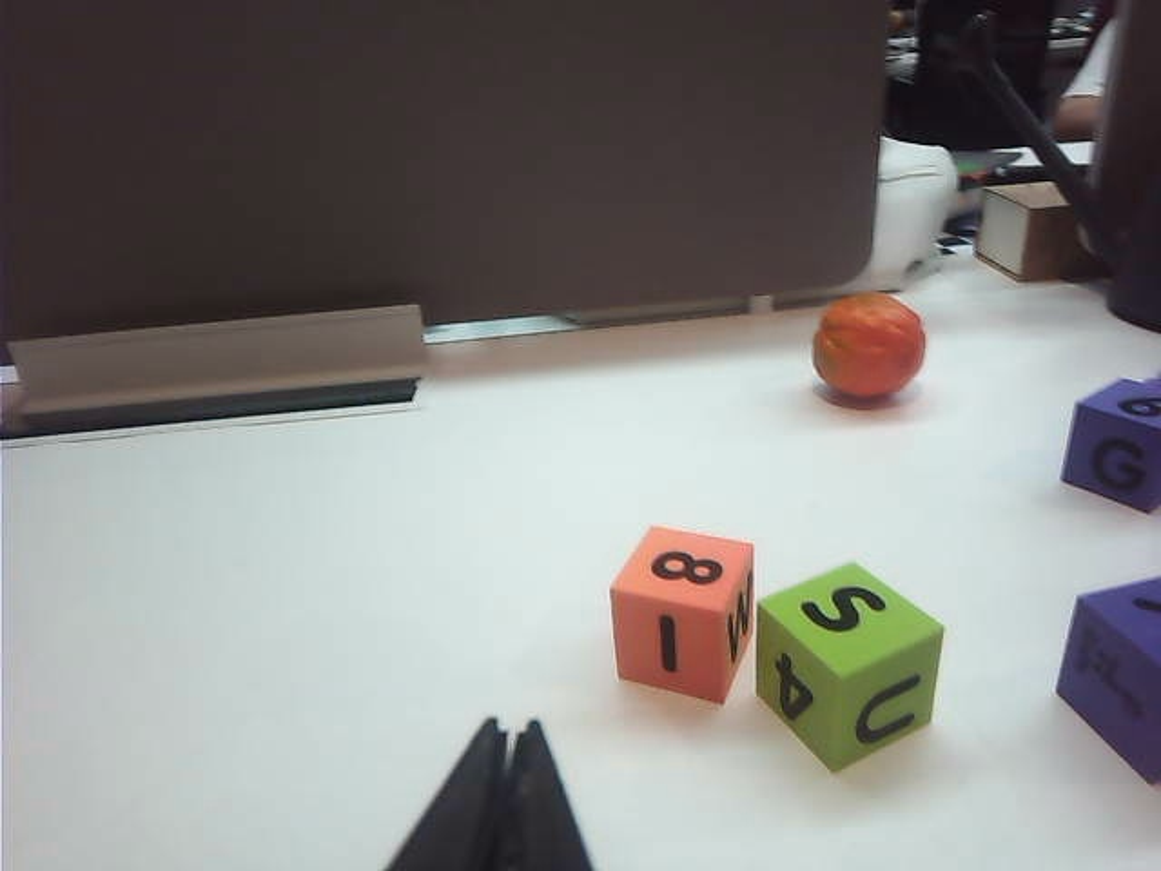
(1) Suppose a half-photo thumbnail must exclude the green block seen at (848, 654). Which half, right or left, should it show?
Solution: Left
(2) Which way, left or right in the camera's view, would the orange ball move if kicked on the side turned away from the orange-pink block seen at (682, 590)?
Solution: Left
(3) Numbering the items starting from the image's left edge, which gets number 1, the orange ball or the orange-pink block seen at (682, 590)?
Solution: The orange-pink block
(4) In a top-to-bottom list of what's in the photo, would the orange-pink block seen at (682, 590) be placed after the orange ball?
Solution: Yes
(5) Want the green block seen at (848, 654) closer to the image centre? Push it from which side, right or left?
Solution: Right
(6) If a photographer sorted just the orange ball and the green block seen at (848, 654) into near and far layers, would the orange ball go in the foreground or the background?
Solution: The background
